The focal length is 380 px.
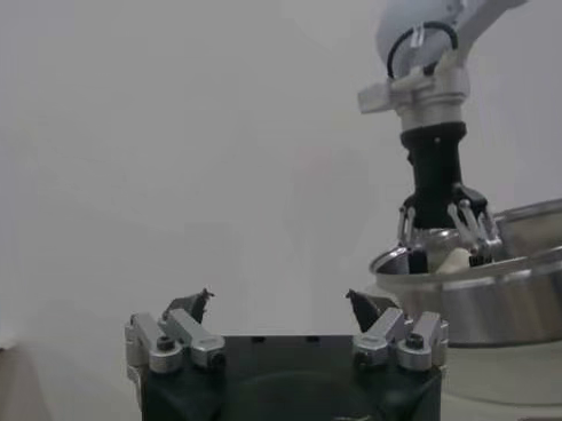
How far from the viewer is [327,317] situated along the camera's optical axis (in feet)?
2.067

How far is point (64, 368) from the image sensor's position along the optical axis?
60.6 centimetres

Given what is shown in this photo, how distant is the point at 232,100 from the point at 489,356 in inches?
19.04

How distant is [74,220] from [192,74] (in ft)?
1.007

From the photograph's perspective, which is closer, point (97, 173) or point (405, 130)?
point (405, 130)

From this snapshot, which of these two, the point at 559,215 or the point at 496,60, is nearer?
the point at 559,215

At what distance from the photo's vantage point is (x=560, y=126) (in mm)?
753

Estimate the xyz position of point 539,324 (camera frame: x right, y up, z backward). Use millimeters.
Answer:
(205, -90, -308)

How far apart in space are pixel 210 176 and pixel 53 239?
11.07 inches

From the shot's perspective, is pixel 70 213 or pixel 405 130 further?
pixel 70 213

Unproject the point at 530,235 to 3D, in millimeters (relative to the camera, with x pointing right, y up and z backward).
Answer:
(332, -33, -519)

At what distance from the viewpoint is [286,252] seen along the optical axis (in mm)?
621

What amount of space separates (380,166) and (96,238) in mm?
480

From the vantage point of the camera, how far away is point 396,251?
53.5cm

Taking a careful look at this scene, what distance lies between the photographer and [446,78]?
1.223 ft

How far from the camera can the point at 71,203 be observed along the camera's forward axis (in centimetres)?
59.9

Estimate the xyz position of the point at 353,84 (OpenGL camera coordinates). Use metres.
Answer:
(0.115, 0.203, -0.612)

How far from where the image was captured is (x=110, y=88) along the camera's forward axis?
0.596 meters

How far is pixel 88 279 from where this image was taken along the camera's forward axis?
0.604 m

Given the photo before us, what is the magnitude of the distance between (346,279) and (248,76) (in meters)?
0.368

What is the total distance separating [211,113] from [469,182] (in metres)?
0.503
